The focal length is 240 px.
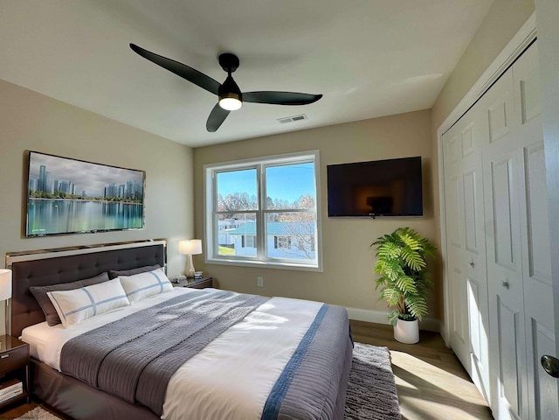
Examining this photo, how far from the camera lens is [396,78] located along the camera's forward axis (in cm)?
232

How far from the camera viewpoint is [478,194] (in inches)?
71.7

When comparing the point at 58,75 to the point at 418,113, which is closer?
the point at 58,75

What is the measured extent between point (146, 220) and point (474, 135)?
380 cm

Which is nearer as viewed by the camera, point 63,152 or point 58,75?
point 58,75

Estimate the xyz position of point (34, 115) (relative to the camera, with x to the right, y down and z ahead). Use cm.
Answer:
(-238, -92, 237)

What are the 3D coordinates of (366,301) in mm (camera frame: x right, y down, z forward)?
(1155, 1213, 3248)

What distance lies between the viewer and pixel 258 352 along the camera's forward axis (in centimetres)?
159

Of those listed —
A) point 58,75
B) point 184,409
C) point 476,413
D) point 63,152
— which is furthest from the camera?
point 63,152

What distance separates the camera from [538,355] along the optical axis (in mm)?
1178

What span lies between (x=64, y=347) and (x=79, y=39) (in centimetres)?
222

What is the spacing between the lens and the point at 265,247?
12.9 feet

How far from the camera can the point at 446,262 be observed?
264 centimetres

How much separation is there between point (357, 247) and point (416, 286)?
816mm

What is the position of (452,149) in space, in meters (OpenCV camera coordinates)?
(1.70, -0.60, 2.40)

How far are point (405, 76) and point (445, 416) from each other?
2.76m

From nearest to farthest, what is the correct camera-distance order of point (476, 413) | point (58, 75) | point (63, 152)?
point (476, 413) → point (58, 75) → point (63, 152)

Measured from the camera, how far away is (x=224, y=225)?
432 centimetres

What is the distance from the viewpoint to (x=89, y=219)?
279cm

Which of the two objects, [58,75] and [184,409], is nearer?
[184,409]

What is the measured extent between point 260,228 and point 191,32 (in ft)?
9.07

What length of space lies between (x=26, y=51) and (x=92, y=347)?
2.22m

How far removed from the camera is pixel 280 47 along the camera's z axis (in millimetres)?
1856
